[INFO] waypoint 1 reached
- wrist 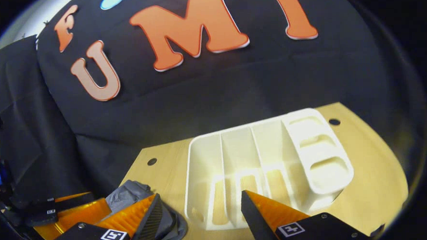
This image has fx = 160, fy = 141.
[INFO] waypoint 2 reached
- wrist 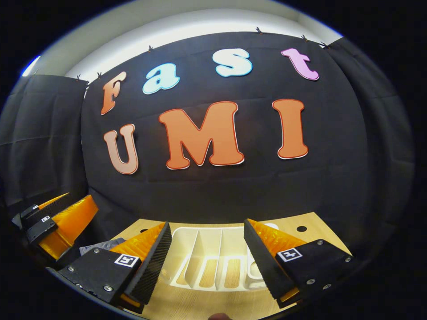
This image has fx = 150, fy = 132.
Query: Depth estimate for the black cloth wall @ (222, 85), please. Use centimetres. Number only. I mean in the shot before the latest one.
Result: 54.6
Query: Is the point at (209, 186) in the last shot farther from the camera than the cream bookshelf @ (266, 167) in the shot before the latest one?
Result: yes
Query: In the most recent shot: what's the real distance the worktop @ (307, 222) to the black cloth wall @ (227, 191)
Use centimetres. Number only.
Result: 45.8
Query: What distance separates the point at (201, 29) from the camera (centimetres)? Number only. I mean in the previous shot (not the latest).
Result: 41.9
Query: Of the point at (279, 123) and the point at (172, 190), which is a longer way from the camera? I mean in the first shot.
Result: point at (172, 190)
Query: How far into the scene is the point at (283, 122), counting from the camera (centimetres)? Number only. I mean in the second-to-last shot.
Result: 34.0
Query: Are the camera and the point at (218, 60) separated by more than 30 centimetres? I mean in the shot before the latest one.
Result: yes
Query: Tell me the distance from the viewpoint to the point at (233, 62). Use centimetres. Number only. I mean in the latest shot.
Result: 52.3
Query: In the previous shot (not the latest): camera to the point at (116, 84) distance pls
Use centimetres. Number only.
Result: 52.7
